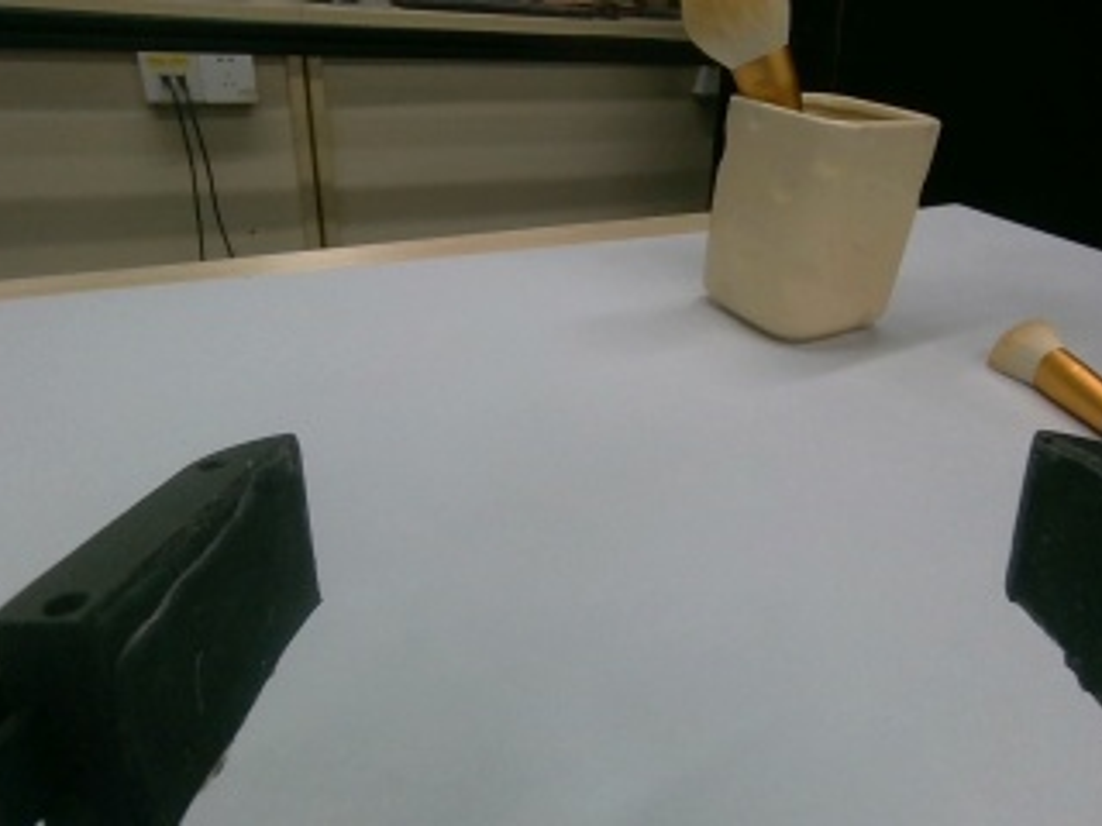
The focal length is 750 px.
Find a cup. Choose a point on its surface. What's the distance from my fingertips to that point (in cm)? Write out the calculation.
Where the fingertips would meet: pixel (650, 463), depth ≈ 11.4 cm
Cup: pixel (824, 163), depth ≈ 33.1 cm
Forward = object depth - fingertip depth = 33.1 - 11.4 = 21.7 cm
Right of the fingertips ≈ 9.6 cm
Down from the fingertips ≈ -11.9 cm
Straight-line distance = √(forward² + right² + down²) = √(21.7² + 9.6² + (-11.9)²) = 26.5 cm
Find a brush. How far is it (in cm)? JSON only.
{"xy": [759, 60], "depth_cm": 34.9}
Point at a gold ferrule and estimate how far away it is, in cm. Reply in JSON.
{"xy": [1069, 383], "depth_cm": 33.5}
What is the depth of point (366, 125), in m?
1.44
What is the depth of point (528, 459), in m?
0.27
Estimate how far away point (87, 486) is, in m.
0.24
